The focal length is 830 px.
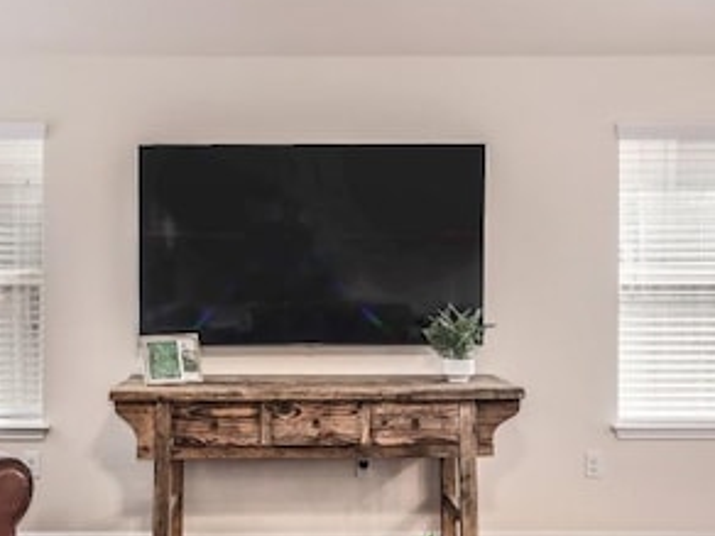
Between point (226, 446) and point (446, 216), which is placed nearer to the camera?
point (226, 446)

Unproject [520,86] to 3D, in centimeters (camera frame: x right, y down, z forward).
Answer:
(78, -87, 419)

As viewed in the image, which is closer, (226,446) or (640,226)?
(226,446)

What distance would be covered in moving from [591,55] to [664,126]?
1.62 feet

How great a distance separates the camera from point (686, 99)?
4.24 meters

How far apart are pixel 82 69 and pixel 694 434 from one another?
136 inches

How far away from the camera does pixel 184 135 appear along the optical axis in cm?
407

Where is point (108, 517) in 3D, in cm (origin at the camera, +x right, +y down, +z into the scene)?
(-121, 122, 390)

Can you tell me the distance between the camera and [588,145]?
4190mm

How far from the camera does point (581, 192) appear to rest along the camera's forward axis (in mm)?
4169

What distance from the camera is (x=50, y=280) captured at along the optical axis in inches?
156

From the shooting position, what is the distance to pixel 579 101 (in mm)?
4204

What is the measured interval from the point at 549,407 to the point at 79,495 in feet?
7.65

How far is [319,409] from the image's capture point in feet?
11.3

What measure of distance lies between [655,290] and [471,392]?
4.21 feet

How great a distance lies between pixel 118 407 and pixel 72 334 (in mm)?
763

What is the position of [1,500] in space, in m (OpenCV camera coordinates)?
(-1.34, 0.88, 3.00)

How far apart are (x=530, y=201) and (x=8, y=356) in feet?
8.70

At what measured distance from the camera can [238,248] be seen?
394 cm

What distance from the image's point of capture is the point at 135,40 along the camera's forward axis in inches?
157
